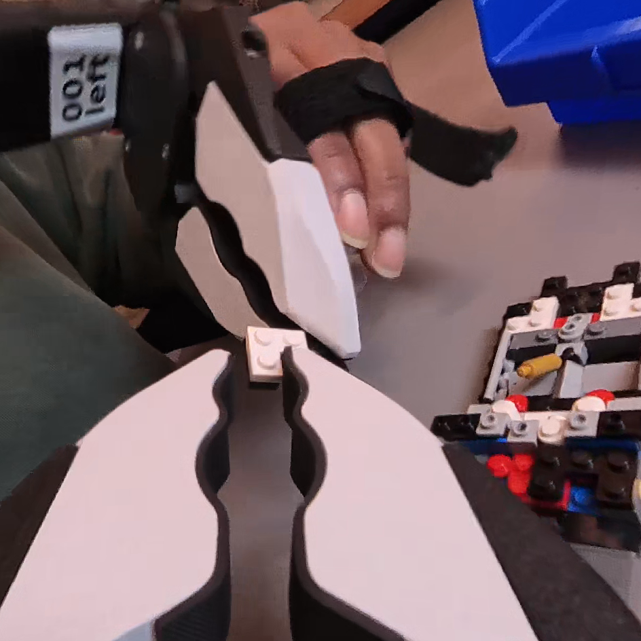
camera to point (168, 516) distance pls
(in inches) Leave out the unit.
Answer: 3.0
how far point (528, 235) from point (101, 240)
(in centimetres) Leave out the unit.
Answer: 28.9
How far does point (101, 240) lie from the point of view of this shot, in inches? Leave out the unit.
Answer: 15.8
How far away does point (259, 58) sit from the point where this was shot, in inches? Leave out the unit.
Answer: 6.5
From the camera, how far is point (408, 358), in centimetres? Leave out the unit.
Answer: 25.3
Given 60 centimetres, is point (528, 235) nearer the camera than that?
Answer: yes
